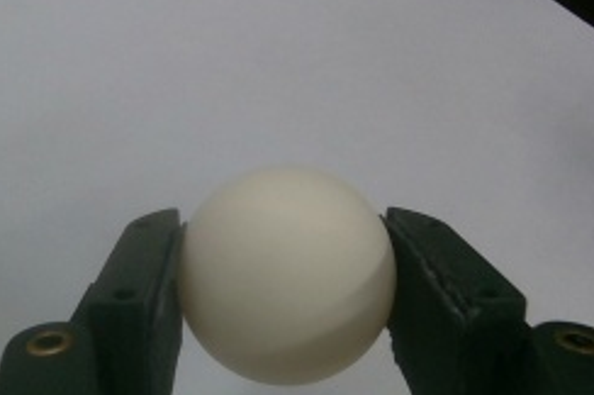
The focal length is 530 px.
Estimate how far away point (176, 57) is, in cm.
30.1
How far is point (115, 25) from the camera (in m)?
0.303
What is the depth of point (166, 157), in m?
0.257
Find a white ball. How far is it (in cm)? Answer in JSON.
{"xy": [286, 274], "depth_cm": 7.1}
